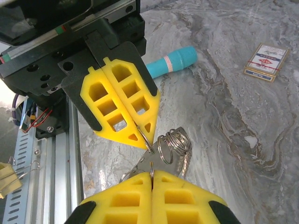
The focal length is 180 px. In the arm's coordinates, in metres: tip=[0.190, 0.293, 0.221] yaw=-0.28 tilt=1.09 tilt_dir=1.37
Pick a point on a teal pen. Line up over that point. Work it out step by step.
Teal pen: pixel (170, 63)
Spot straight below the gripper: (174, 223)
Error right in the image ≈ 0.020 m (as if seen from straight overhead; perspective puts the point's pixel left of the landing spot)
Error up in the image ≈ 0.292 m
Image right, in the arm's axes = (cos(yaw), sin(yaw)) = (cos(-0.28), sin(-0.28)) = (0.961, -0.276)
Image up, in the arm's axes = (-sin(yaw), cos(yaw)) = (0.276, 0.961)
Move = error right × image right + error up × image up = 0.020 × (0.961, -0.276) + 0.292 × (0.276, 0.961) = (0.100, 0.275) m
Goal = tip + move = (0.190, 0.293) + (0.100, 0.275) = (0.290, 0.568) m
Length of the move = √(0.100² + 0.275²) = 0.293 m
Lined up before the move (within 0.02 m)? 0.293 ≥ 0.02, so no
